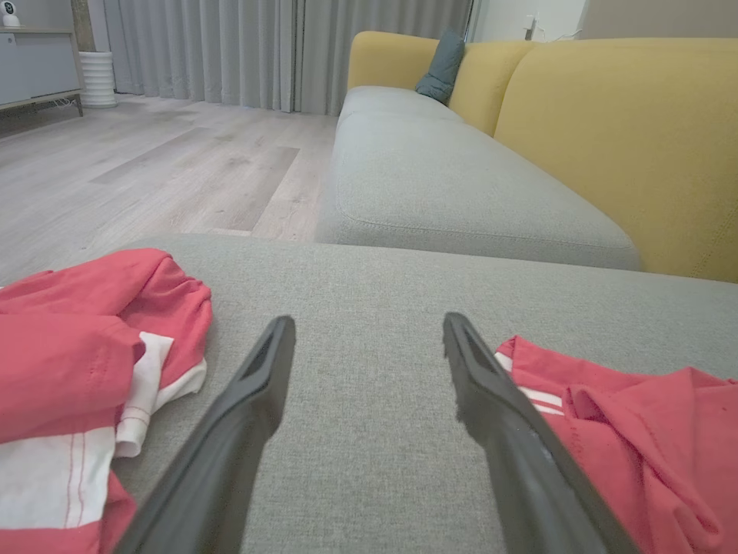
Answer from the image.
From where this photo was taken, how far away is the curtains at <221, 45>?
approx. 3.27 metres
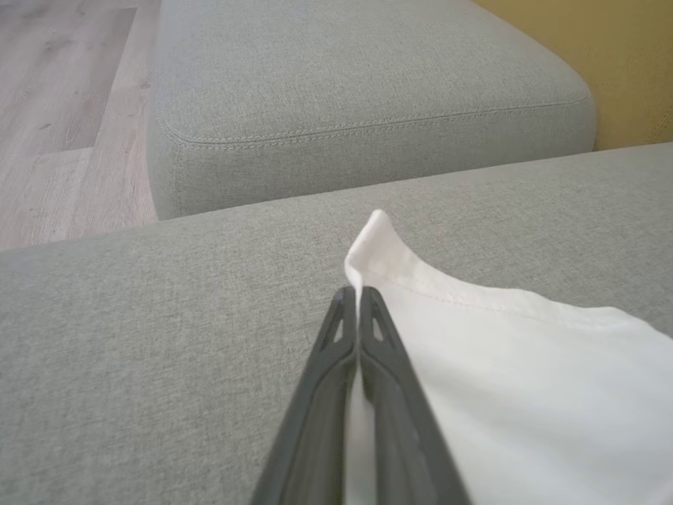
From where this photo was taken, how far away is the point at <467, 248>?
approx. 0.18 metres
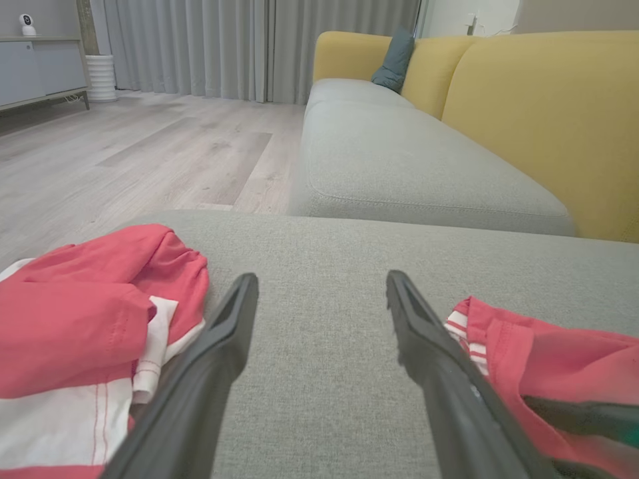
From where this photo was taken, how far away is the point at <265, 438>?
approx. 0.18 metres
